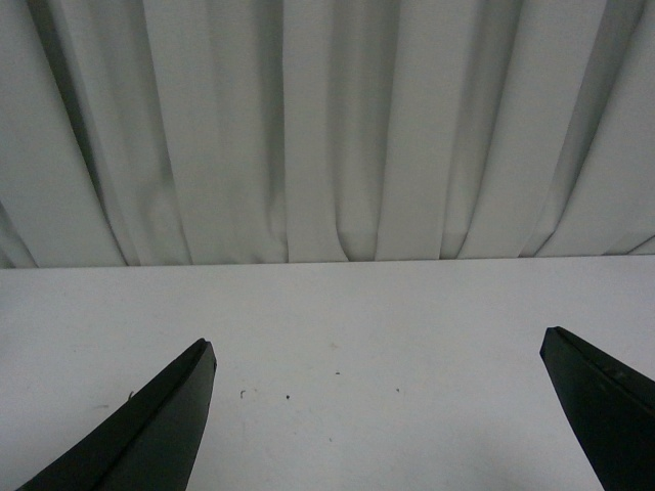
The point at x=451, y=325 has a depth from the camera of 49.7 cm.
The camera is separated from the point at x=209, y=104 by 45.3 cm.
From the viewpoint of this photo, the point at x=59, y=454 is 35.0 cm away.
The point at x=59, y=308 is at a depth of 52.4 cm.
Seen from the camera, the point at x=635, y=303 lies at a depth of 53.3 cm.
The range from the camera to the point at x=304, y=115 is 46.1 cm.
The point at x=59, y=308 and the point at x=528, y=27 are 64.3 cm apart.
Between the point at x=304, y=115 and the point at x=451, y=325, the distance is 30.5 cm.
